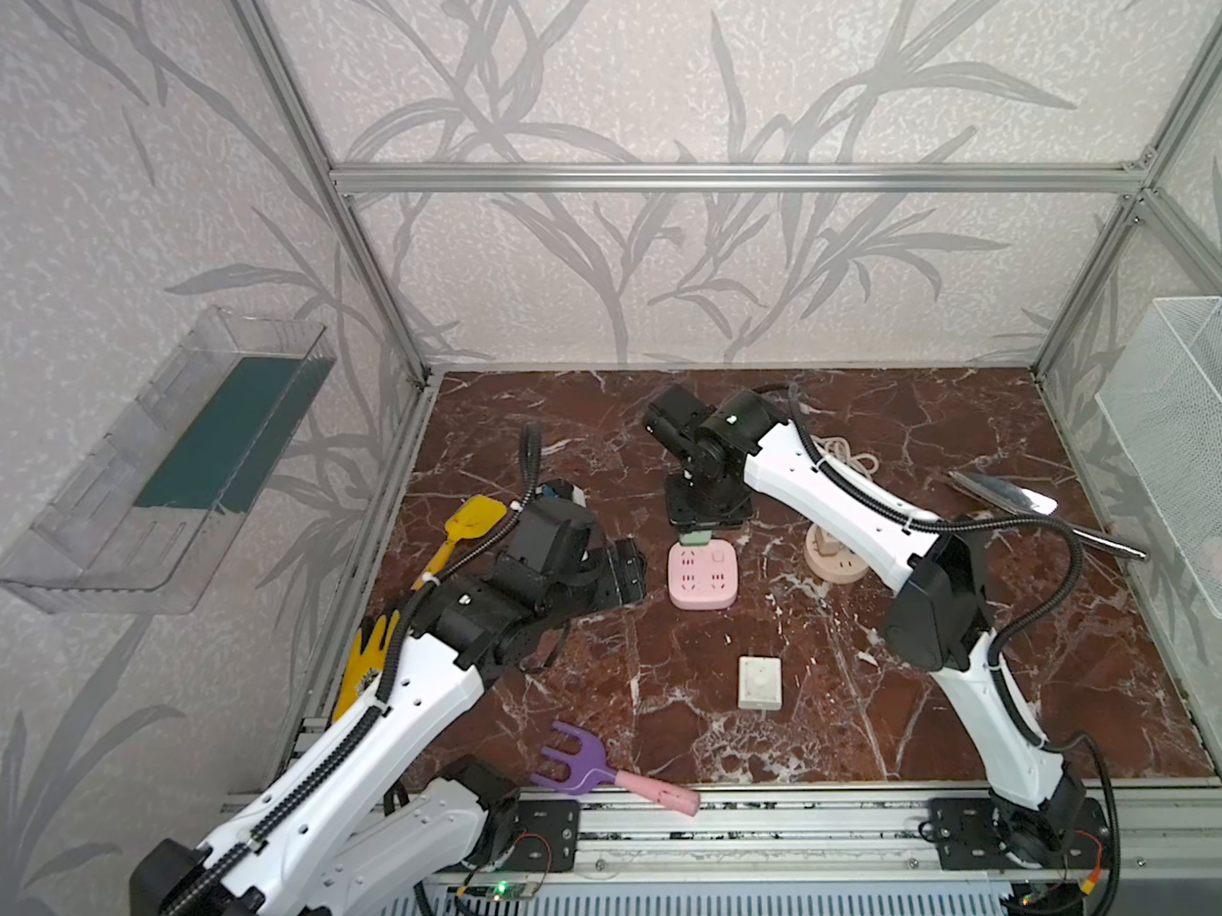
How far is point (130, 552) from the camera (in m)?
0.620
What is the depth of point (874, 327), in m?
1.228
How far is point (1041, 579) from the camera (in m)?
0.970
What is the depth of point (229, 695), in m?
0.794
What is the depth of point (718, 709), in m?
0.846
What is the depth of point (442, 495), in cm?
106.1
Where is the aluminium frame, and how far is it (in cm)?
(1160, 831), 76.9 cm
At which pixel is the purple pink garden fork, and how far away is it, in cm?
(589, 773), 78.0 cm
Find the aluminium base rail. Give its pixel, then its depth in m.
(1164, 838), 0.767 m
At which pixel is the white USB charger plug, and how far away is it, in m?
(759, 680), 0.844 m
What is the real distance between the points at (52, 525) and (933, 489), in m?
1.074
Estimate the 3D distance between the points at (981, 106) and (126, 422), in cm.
108.9
